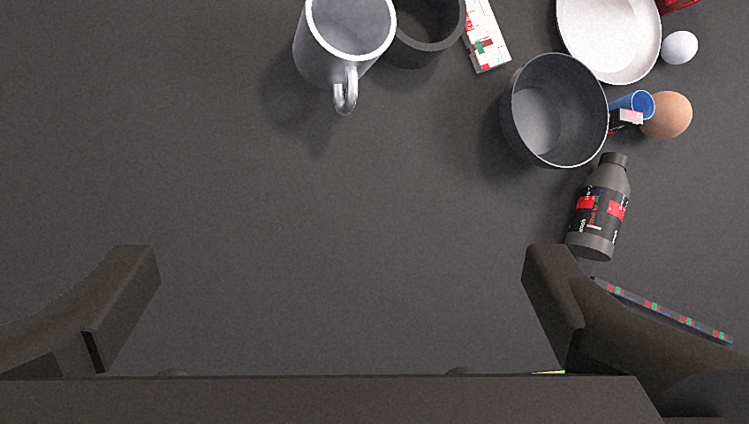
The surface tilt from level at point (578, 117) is 54 deg.
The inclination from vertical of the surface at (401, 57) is 0 deg.
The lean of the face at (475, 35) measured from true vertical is 90 deg.
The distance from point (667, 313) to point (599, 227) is 0.170 m.
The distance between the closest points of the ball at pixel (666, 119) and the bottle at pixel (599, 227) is 0.057 m.
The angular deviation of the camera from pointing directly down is 19 deg.
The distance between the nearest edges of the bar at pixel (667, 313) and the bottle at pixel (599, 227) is 0.020 m.
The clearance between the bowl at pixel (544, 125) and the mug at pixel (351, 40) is 0.138 m.
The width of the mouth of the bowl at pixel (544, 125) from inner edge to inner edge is 0.118 m.
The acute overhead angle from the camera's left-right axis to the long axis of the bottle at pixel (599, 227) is 67 deg.
